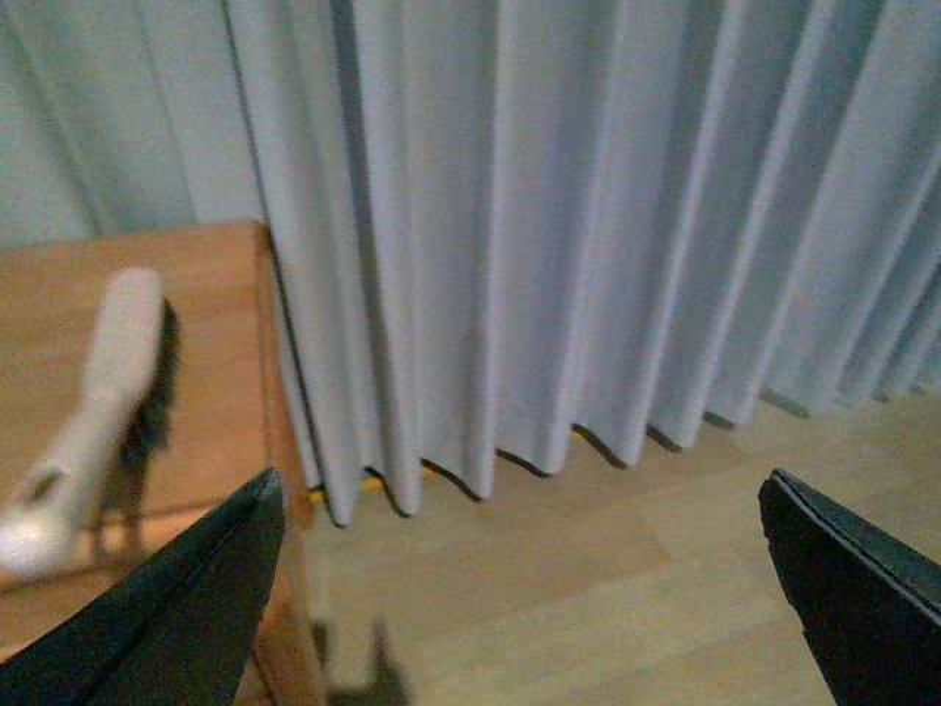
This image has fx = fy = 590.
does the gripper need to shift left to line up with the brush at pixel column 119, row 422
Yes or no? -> Yes
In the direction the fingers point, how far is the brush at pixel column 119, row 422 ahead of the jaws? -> 15 cm
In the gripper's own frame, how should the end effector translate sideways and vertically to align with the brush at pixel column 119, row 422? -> Left 18 cm and down 10 cm
